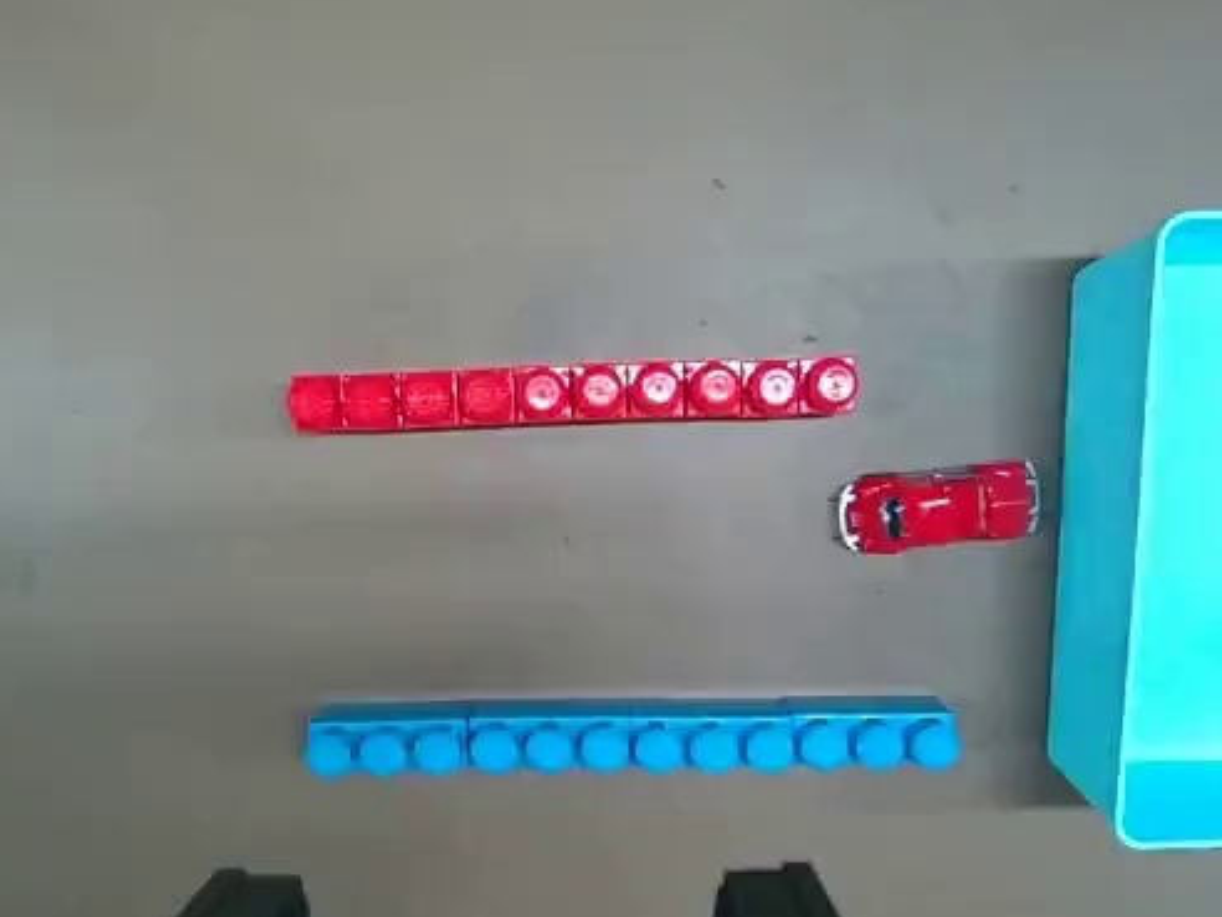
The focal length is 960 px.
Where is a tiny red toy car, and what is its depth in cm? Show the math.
Pixel: (885, 513)
Endpoints: (838, 517), (1038, 497)
Apparent size = sqrt((1038 - 838)**2 + (517 - 497)**2) = 201 px
Actual size ~ 11.0 cm
Depth = focal length * actual size / apparent size = 960 * 11.0 / 201 = 52.5 cm
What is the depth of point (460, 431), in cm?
56.7
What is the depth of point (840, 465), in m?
0.566
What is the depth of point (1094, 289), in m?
0.512
